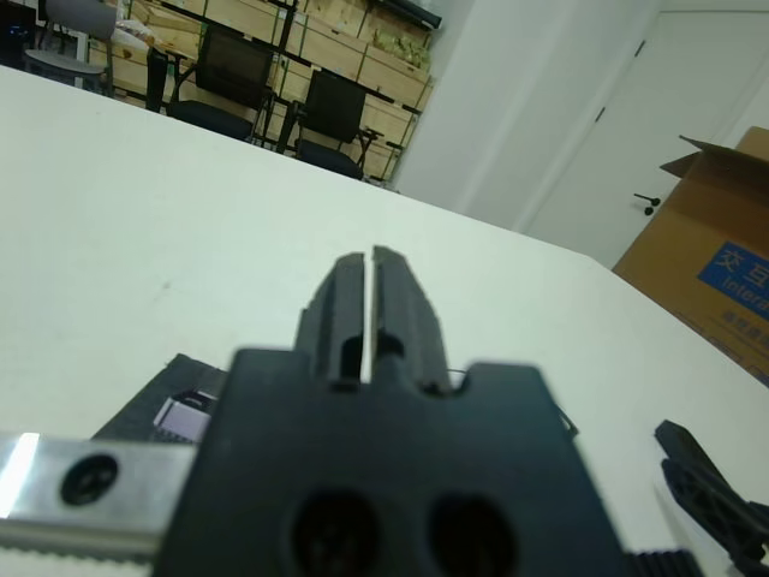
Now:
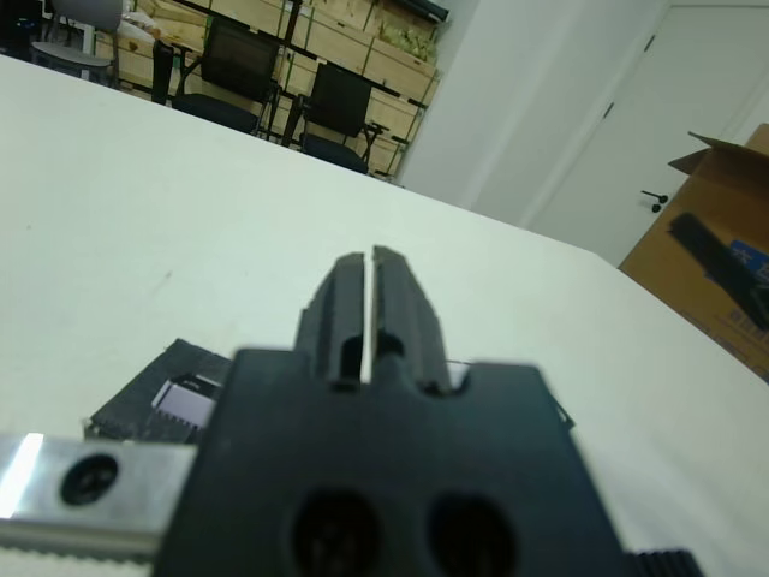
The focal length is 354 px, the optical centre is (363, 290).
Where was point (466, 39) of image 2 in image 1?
[459, 45]
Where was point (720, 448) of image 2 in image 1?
[719, 452]
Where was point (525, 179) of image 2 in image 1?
[519, 183]
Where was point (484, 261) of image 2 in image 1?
[481, 266]
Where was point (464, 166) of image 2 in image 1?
[458, 171]
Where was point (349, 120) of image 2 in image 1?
[343, 126]
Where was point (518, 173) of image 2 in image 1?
[512, 177]
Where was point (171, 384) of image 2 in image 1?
[172, 401]
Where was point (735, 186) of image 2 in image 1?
[727, 189]
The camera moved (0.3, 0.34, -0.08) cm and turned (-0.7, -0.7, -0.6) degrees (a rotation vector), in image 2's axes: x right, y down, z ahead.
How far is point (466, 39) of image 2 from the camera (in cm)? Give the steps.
Match in image 1: (459, 45)
Lens distortion: small
Corrected for the turn = (459, 45) rotated by (0.7, 0.7, 0.6) degrees = (467, 39)
Shift in x = 467 - 466 = 1 px, too small to triangulate
Estimated depth: about 272.3 cm
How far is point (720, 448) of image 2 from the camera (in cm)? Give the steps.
Match in image 1: (719, 452)
Lens distortion: too large to triangulate
Estimated depth: about 32.3 cm
